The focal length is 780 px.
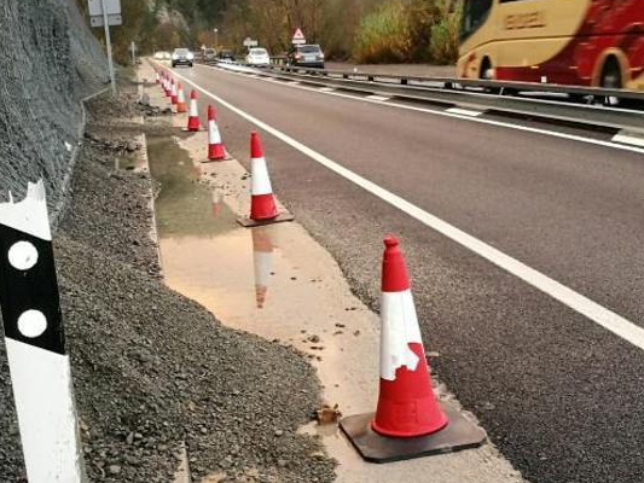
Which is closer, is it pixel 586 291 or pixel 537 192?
pixel 586 291

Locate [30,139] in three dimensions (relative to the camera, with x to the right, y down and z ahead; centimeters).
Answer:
(-237, -83, 624)

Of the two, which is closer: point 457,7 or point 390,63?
point 457,7

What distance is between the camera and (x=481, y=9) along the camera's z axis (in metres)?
20.1

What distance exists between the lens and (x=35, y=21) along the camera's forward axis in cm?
1049

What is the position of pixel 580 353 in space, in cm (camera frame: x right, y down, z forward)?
(134, 58, 417)

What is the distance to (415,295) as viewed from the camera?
522 cm

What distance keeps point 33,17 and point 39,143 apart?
4.72 meters

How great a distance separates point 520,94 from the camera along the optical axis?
1932 centimetres

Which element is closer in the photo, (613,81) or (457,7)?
(613,81)

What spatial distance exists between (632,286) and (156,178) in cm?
690

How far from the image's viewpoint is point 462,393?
3830 millimetres

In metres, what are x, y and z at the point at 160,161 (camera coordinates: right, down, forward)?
(-2.51, -1.25, 12.02)

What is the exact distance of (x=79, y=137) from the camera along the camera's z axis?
34.0ft

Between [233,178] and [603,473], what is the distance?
25.7 feet

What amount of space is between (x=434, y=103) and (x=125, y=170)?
1188 cm

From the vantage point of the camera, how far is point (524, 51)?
18.0 m

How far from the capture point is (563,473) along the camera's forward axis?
3103mm

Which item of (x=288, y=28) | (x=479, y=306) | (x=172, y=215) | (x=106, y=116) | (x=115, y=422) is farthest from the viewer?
(x=288, y=28)

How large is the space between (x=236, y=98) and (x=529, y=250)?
847 inches

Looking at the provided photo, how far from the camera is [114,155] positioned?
38.4 ft

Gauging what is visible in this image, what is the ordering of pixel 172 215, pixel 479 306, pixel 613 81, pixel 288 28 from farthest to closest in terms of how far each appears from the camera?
1. pixel 288 28
2. pixel 613 81
3. pixel 172 215
4. pixel 479 306

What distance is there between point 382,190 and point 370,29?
40527 millimetres
